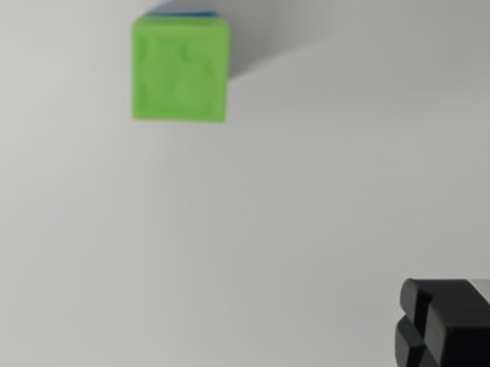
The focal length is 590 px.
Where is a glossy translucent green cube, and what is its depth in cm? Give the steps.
Pixel: (180, 53)
Edge pixels: (133, 67), (228, 69)
Size in pixels = sqrt((228 - 133)^2 + (69 - 67)^2) = 95 px
Real size: about 5.3 cm
Depth = focal length * real size / size in pixels = 590 * 5.3 / 95 = 32.9 cm
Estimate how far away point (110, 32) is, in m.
0.426
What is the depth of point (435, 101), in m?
0.439
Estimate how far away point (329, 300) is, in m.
0.487
